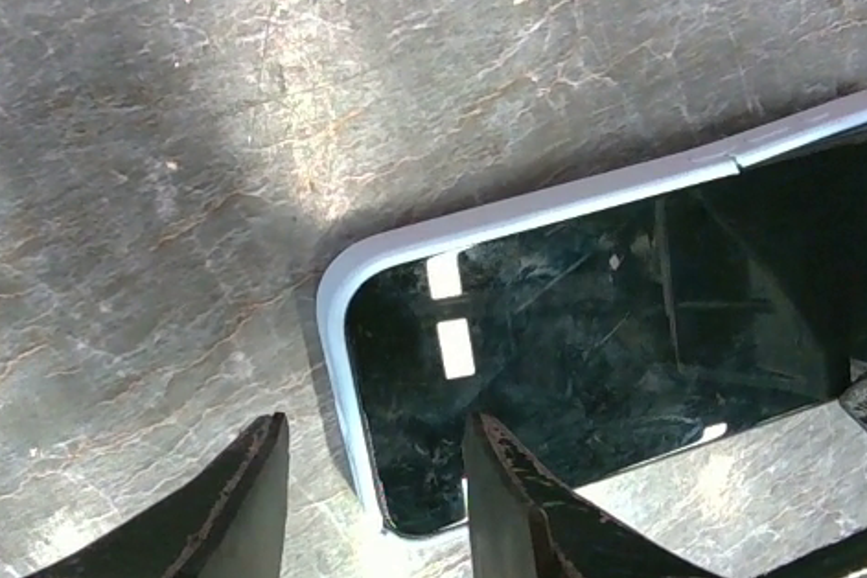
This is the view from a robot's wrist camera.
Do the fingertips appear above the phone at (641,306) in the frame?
no

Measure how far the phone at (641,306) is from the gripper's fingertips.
approx. 2.7 in

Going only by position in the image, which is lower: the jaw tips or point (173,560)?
point (173,560)

